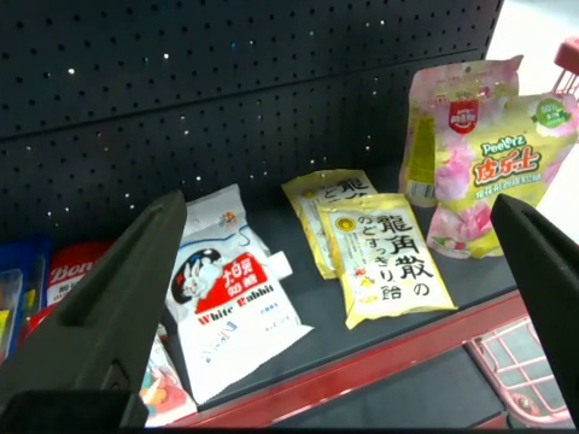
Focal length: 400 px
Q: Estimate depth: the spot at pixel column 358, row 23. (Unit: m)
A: 0.497 m
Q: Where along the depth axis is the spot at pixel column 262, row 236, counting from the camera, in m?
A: 0.549 m
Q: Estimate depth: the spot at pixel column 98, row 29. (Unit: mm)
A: 412 mm
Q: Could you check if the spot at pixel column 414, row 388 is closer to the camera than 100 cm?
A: Yes
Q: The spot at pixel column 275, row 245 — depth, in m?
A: 0.537 m
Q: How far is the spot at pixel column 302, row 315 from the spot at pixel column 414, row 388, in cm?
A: 45.5 cm
